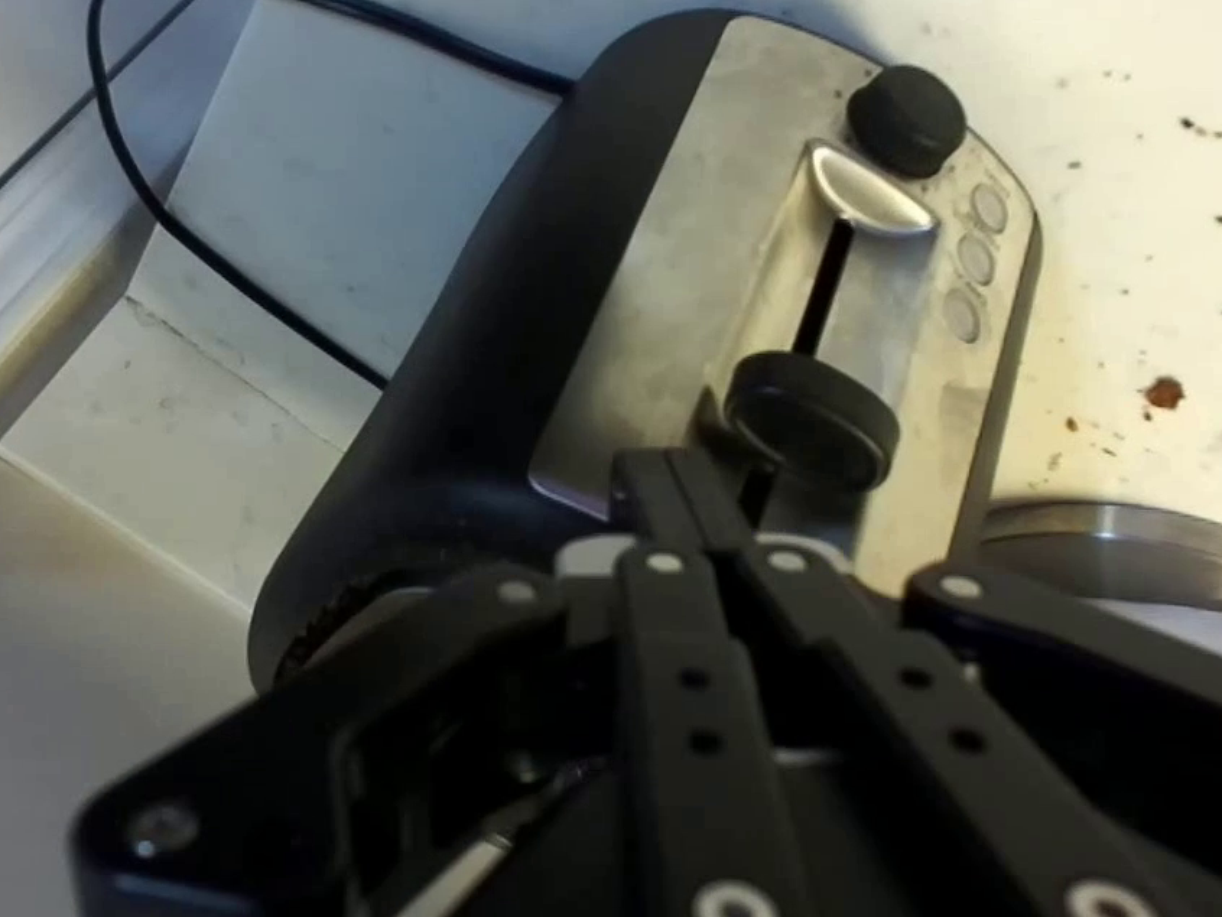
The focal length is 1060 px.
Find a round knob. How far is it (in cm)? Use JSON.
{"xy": [906, 122], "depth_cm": 25.4}
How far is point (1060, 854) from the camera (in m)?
0.07
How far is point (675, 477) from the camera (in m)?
0.15
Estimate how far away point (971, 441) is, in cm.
24.2
